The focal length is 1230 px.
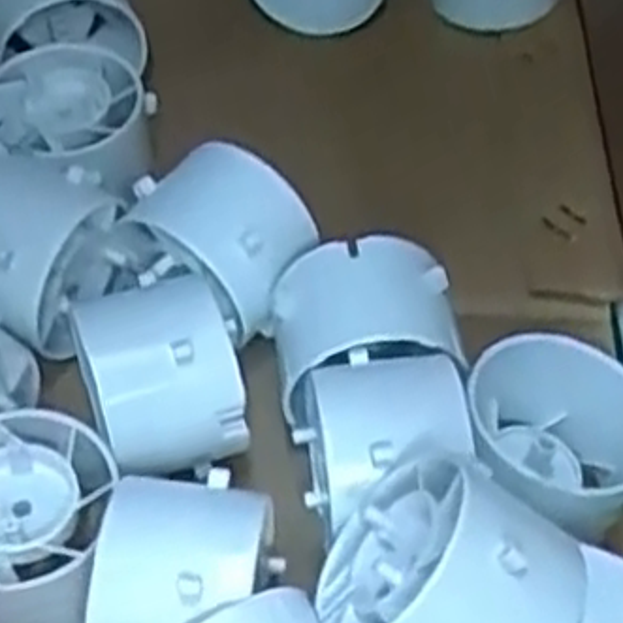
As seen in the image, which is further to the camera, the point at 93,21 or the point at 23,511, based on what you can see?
the point at 93,21

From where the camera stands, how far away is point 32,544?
28.4 centimetres

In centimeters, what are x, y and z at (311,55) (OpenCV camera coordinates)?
(0.0, -9.1, 44.0)

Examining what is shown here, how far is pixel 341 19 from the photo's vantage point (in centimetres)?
43.6

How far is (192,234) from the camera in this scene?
0.33 m

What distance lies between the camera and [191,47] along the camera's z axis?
43.7cm

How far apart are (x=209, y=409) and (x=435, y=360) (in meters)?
0.06

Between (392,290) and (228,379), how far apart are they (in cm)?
4.7

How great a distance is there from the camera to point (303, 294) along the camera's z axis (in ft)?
1.05

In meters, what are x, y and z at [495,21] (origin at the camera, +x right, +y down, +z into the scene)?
(0.064, -0.101, 0.432)

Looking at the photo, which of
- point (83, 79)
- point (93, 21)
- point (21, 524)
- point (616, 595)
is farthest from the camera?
point (93, 21)

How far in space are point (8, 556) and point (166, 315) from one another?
2.87 inches

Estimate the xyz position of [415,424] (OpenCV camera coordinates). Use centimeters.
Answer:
(2.4, 2.6, 28.6)

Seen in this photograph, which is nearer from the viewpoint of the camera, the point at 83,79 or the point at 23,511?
the point at 23,511

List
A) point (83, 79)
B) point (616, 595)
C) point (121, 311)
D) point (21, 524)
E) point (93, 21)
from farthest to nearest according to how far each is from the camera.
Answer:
point (93, 21) > point (83, 79) > point (121, 311) > point (21, 524) > point (616, 595)

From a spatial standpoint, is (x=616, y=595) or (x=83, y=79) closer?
(x=616, y=595)

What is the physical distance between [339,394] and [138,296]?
0.194 feet

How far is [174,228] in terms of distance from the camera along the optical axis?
1.087 ft

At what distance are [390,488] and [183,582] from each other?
5.1 centimetres

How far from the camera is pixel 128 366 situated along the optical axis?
0.31m

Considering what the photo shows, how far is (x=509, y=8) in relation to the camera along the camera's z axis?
1.408 ft

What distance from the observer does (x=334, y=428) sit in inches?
11.89

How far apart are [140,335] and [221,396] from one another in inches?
1.02
